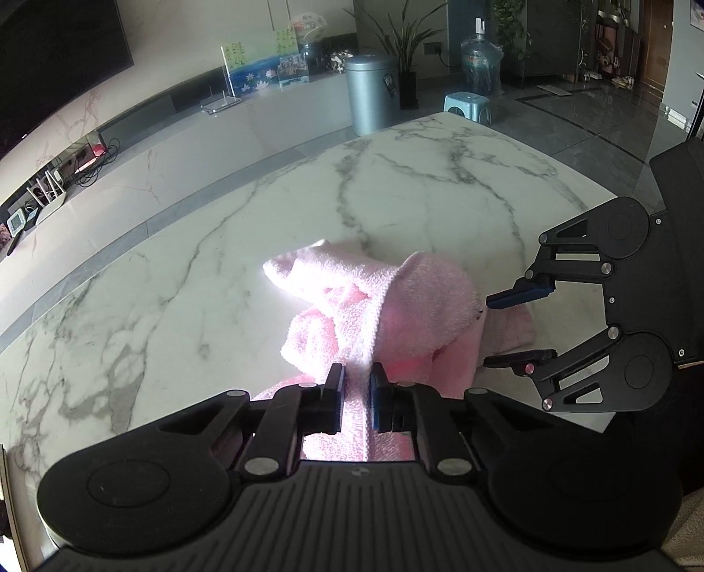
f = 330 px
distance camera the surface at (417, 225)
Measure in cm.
39.7
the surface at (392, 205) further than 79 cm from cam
no
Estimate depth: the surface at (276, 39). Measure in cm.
124.2
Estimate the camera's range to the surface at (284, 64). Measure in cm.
130.4
